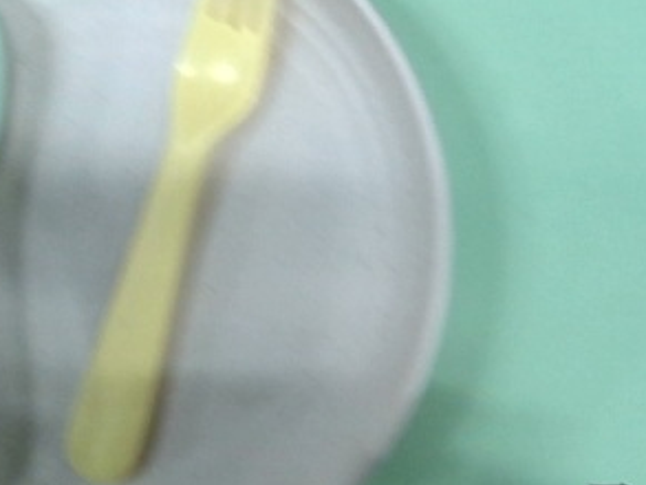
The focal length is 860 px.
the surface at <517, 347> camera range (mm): 234
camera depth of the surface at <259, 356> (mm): 243
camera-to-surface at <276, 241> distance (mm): 241
